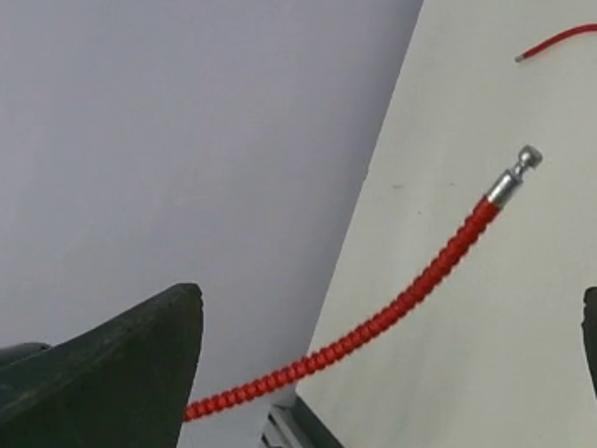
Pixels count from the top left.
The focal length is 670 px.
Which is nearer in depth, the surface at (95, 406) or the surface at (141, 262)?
surface at (95, 406)
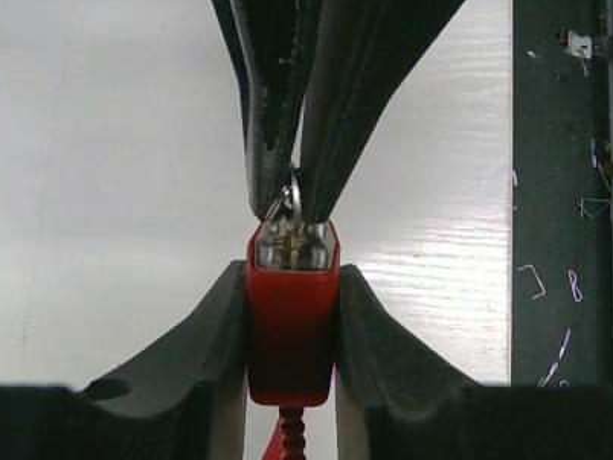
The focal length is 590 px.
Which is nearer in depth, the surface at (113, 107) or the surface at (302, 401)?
surface at (302, 401)
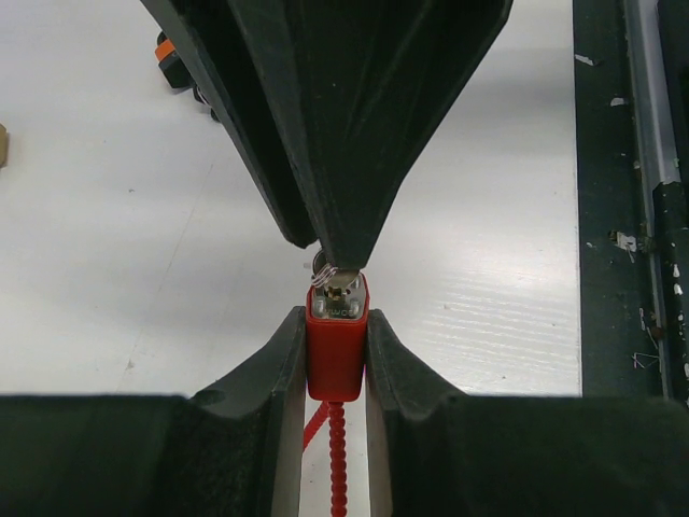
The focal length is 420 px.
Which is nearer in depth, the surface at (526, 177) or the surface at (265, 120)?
surface at (265, 120)
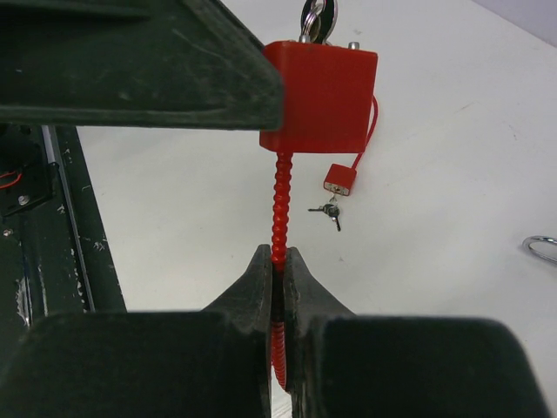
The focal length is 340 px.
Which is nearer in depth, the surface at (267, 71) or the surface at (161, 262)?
surface at (267, 71)
